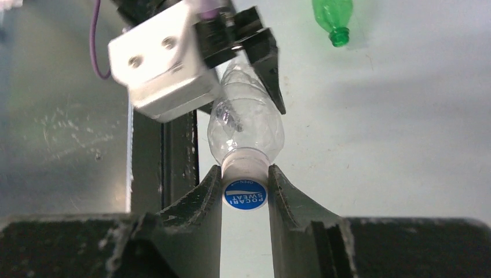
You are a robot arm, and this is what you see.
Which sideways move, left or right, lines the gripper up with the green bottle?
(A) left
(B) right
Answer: B
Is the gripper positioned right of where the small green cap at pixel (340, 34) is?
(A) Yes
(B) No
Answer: B
